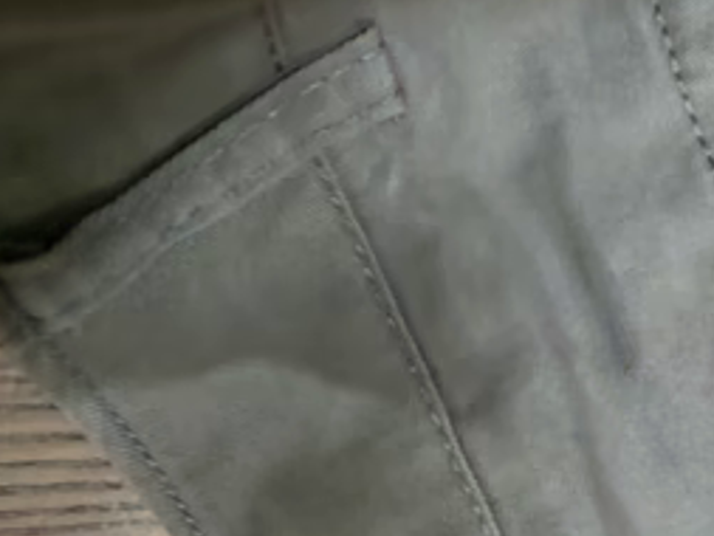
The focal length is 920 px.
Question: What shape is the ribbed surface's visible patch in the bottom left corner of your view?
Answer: The visible patch is roughly triangular.

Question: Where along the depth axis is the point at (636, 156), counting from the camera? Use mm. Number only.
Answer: 129

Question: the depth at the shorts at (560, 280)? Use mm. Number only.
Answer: 132

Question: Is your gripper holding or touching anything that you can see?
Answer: No gripper contact is visible

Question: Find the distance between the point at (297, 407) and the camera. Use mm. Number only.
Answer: 131

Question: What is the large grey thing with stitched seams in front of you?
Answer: It is a piece of clothing that looks like a pair of shorts or trousers.

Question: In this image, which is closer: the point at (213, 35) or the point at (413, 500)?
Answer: point at (213, 35)

